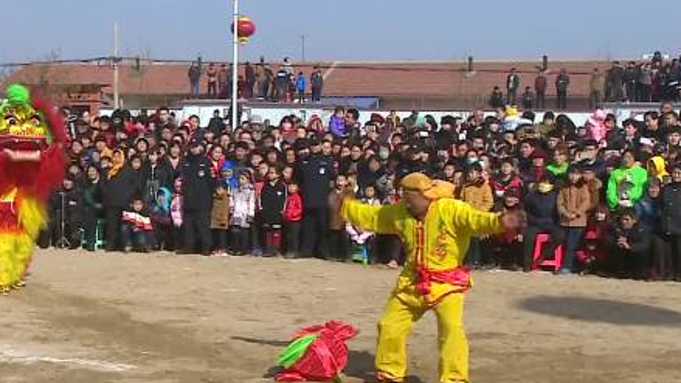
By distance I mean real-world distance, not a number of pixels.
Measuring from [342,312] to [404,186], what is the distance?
310 centimetres

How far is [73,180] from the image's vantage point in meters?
14.9

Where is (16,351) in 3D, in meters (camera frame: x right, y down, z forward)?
(-2.31, 1.14, 7.50)

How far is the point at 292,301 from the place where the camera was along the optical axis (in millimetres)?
10363

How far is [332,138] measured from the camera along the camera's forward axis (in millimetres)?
15668

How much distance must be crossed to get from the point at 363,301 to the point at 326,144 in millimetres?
4712

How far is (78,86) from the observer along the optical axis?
3864cm

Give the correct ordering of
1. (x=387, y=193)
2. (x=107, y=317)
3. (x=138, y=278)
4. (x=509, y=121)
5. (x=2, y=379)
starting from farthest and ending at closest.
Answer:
(x=509, y=121), (x=387, y=193), (x=138, y=278), (x=107, y=317), (x=2, y=379)

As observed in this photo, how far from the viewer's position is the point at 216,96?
1251 inches

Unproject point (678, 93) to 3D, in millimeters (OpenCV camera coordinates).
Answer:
(7683, -2217, 24871)

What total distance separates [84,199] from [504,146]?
19.3ft

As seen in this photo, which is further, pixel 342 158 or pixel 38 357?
pixel 342 158

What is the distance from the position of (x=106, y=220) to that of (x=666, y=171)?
7422 millimetres

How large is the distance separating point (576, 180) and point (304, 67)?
30.7 m

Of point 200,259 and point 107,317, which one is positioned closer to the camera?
point 107,317

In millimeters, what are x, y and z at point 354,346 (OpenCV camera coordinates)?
(106, 1182, 8144)

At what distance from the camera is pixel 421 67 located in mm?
45687

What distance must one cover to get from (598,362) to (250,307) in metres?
3.48

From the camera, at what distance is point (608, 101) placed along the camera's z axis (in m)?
27.1

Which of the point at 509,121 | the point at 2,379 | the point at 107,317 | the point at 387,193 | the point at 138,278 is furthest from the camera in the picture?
the point at 509,121

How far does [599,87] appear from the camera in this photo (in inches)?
1297

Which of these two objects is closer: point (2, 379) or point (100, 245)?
point (2, 379)

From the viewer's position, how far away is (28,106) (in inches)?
396
